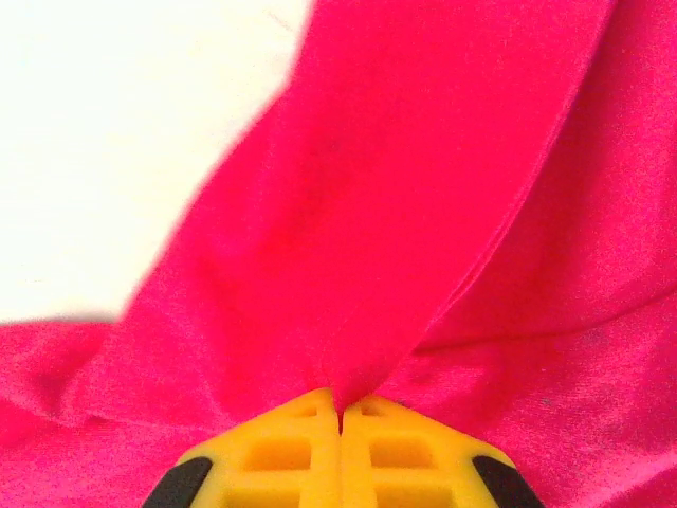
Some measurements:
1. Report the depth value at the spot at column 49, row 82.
129 mm.
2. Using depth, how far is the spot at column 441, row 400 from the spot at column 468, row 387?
8 mm.
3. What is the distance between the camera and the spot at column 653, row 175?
91 mm.
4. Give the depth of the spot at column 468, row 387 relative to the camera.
112 mm.
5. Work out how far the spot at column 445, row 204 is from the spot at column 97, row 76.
109 mm.
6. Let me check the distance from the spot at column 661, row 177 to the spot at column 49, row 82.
170 mm.
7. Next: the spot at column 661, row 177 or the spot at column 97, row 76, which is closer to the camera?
The spot at column 661, row 177.
